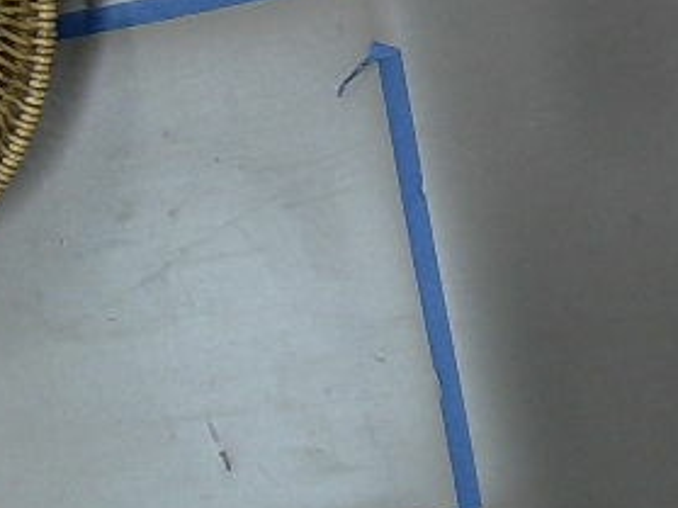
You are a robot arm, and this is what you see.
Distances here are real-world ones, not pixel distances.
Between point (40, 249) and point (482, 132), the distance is 19.0 centimetres.
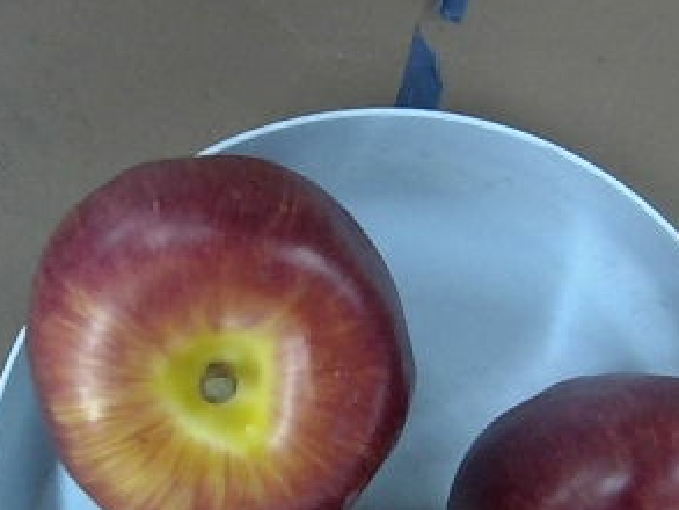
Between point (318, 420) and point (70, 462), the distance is 4.6 centimetres.
